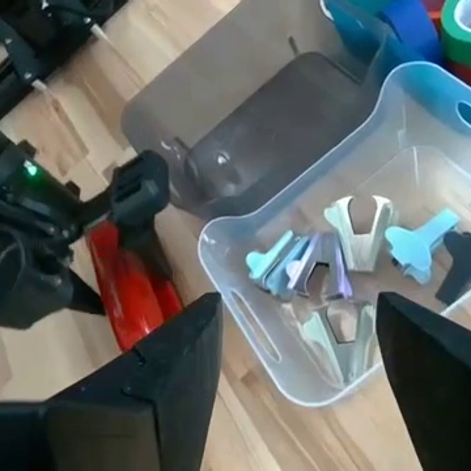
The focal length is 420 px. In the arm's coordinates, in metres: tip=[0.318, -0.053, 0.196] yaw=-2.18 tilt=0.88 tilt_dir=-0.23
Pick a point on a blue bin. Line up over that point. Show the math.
Blue bin: pixel (360, 30)
Where the gripper would land: (410, 383)
Offset right in the picture ≈ 0.008 m (measured in the arm's xy plane; from this camera angle, the point appears left of the landing spot)
Offset up in the picture ≈ 0.254 m
Picture right, in the arm's axes = (cos(yaw), sin(yaw)) = (cos(-2.18), sin(-2.18)) = (-0.572, -0.820)
Picture up, in the arm's axes = (-sin(yaw), cos(yaw)) = (0.820, -0.572)
Move = offset right · picture right + offset up · picture up = 0.008 · (-0.572, -0.820) + 0.254 · (0.820, -0.572) = (0.204, -0.152) m
Goal = tip + move = (0.318, -0.053) + (0.204, -0.152) = (0.522, -0.205) m
Length of the move = √(0.204² + (-0.152)²) = 0.254 m
Lined up before the move (within 0.02 m)? 0.254 ≥ 0.02, so no
